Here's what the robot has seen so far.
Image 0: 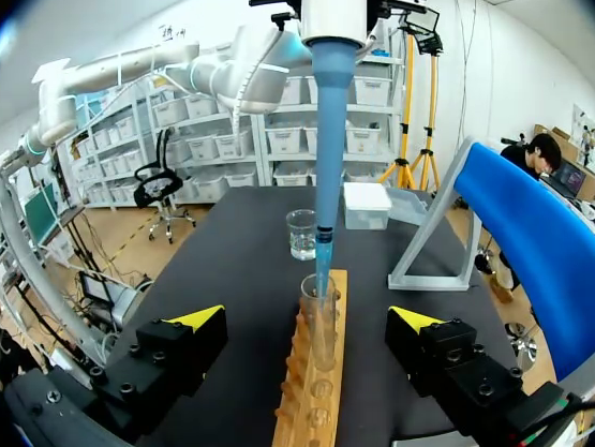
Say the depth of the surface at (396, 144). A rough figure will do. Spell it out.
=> one hundred ninety-one centimetres
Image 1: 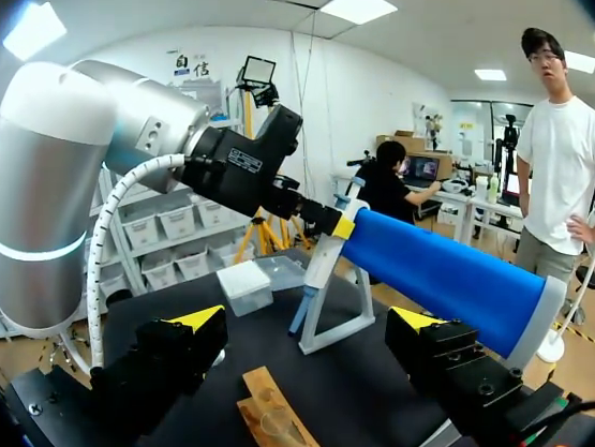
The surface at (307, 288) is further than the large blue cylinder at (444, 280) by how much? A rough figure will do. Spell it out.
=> twelve centimetres
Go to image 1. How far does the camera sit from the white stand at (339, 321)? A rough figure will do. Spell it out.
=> forty-four centimetres
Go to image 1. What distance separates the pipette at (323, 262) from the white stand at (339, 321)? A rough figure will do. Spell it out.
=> twenty-four centimetres
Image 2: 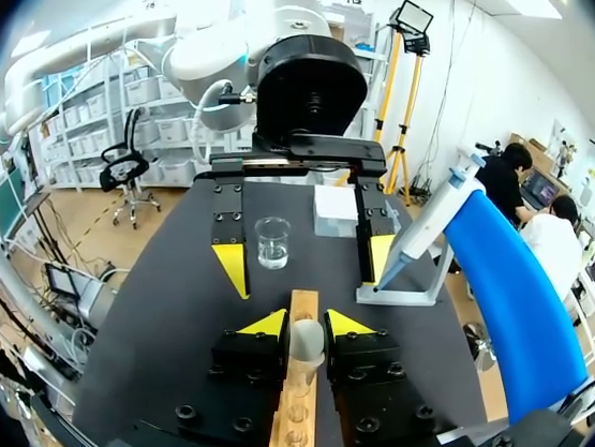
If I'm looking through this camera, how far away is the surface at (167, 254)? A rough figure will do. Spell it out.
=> forty-four centimetres
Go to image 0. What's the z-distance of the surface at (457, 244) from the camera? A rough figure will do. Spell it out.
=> forty-four centimetres
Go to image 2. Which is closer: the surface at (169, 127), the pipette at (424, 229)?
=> the pipette at (424, 229)
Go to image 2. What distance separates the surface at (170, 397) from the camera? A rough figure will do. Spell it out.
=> twenty-two centimetres
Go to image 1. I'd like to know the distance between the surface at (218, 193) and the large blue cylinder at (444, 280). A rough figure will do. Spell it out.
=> twenty-one centimetres
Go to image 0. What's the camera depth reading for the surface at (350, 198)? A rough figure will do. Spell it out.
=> fifty-two centimetres
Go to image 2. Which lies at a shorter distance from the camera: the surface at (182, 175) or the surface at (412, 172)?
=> the surface at (182, 175)
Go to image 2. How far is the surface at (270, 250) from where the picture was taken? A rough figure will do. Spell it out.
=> forty-one centimetres
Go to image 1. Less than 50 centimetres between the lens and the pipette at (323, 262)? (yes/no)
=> yes
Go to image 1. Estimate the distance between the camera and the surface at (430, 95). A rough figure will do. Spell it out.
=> three hundred sixty-two centimetres
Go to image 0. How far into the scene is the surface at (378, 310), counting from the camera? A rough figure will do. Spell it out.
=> thirty-three centimetres
